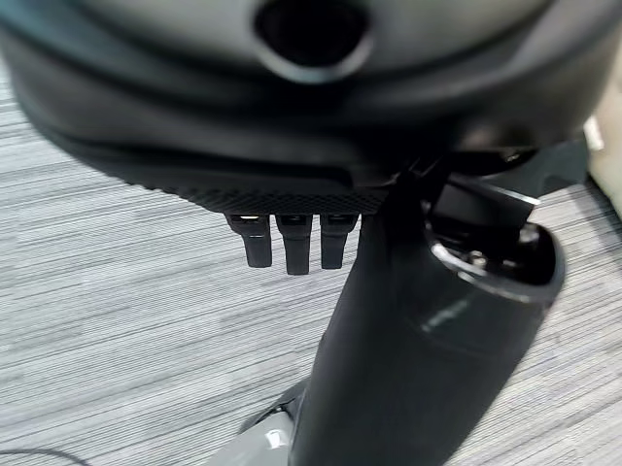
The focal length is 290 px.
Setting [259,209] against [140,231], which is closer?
[259,209]

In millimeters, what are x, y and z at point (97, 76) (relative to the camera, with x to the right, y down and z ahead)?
(-33, -24, 42)

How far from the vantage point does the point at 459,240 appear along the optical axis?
0.064 meters

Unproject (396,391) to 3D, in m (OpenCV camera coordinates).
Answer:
(0.017, 0.035, 0.070)

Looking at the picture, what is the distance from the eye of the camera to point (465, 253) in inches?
2.43

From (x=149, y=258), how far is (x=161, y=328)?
140 mm

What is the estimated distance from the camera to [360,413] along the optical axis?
0.282 feet

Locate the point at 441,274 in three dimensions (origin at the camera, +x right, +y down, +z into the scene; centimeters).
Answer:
(2.3, 0.6, 5.7)

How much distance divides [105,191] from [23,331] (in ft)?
0.977

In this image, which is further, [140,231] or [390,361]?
[140,231]

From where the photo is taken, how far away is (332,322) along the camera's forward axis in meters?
0.097

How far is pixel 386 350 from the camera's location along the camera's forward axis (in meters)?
0.068

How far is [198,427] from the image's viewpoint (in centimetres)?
52.1

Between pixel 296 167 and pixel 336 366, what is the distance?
60mm

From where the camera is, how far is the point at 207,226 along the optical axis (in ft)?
1.994

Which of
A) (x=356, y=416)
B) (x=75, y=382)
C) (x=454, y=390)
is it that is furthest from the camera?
(x=75, y=382)

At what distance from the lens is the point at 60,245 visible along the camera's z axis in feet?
1.890

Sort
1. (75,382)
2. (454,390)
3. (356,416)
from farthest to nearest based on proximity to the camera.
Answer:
1. (75,382)
2. (356,416)
3. (454,390)

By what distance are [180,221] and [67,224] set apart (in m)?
0.217

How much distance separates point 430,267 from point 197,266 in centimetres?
59.8

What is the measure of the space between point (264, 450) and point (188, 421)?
26.9 centimetres

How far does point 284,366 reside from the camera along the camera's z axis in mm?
555
